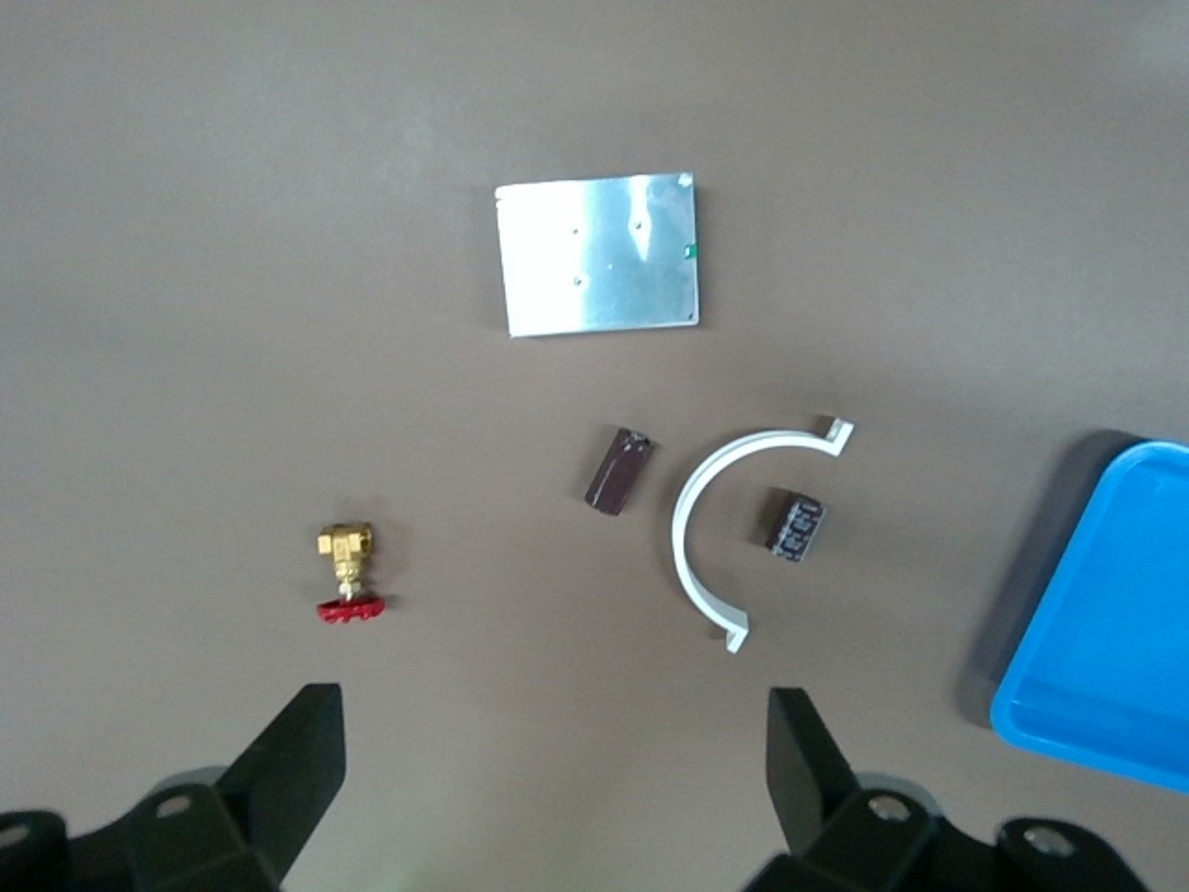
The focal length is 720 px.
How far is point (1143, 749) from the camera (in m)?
0.59
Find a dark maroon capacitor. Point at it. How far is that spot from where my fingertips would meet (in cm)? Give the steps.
Where the fingertips would meet: pixel (555, 726), depth ≈ 16.4 cm
Dark maroon capacitor: pixel (625, 459), depth ≈ 53.3 cm
Forward = object depth - fingertip depth = 53.3 - 16.4 = 36.9 cm
Right of the fingertips ≈ 2.9 cm
Down from the fingertips ≈ -5.8 cm
Straight-line distance = √(forward² + right² + down²) = √(36.9² + 2.9² + (-5.8)²) = 37.5 cm
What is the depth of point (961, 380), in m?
0.53
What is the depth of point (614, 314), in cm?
49.4
